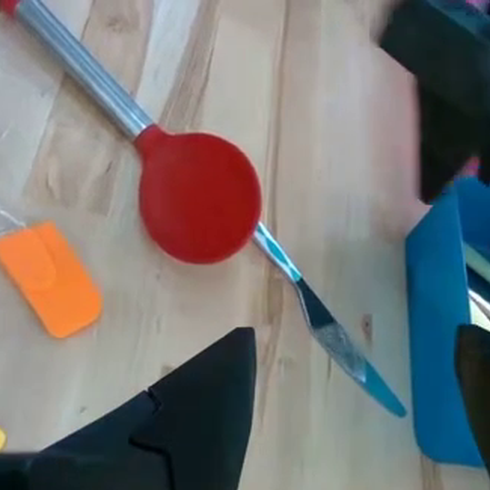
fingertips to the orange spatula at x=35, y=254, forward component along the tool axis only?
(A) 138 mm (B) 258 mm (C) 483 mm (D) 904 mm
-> (A) 138 mm
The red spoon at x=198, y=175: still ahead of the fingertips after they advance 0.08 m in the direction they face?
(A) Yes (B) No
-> (A) Yes
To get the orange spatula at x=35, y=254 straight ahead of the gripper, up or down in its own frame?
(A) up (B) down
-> (B) down
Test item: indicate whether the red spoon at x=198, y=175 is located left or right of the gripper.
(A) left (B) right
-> (A) left
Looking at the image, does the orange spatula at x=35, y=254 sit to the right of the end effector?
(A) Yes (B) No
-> (B) No
